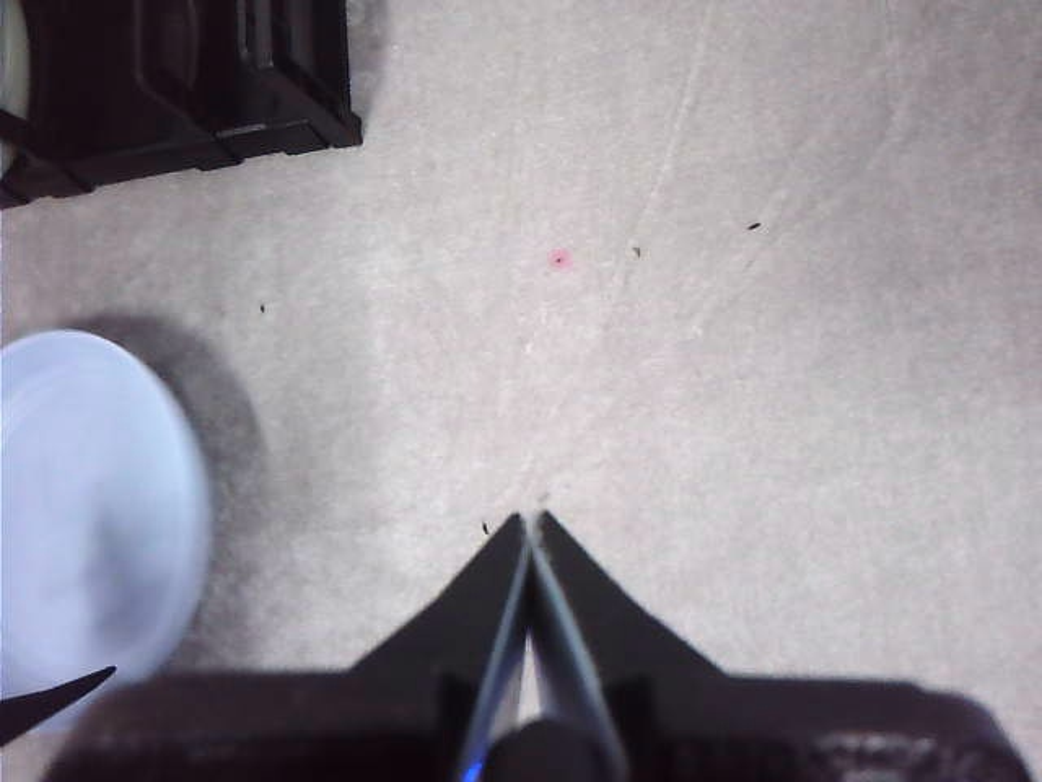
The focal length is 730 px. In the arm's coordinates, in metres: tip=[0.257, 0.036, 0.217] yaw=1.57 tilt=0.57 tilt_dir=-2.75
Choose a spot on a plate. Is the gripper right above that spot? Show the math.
Plate: at (82, 504)
Going straight down, the gripper lands at: (637, 513)
Error right in the picture ≈ -0.301 m
Error up in the picture ≈ 0.001 m
Picture right, in the arm's axes = (cos(yaw), sin(yaw)) = (cos(1.57), sin(1.57)) = (0.001, 1.000)
Picture up, in the arm's axes = (-sin(yaw), cos(yaw)) = (-1.000, 0.001)
Move = error right · picture right + error up · picture up = -0.301 · (0.001, 1.000) + 0.001 · (-1.000, 0.001) = (-0.001, -0.301) m
Target = tip + move = (0.257, 0.036) + (-0.001, -0.301) = (0.256, -0.265) m
Length of the move = √((-0.001)² + (-0.301)²) = 0.301 m
Lined up (within 0.02 m)? 0.301 ≥ 0.02, so no
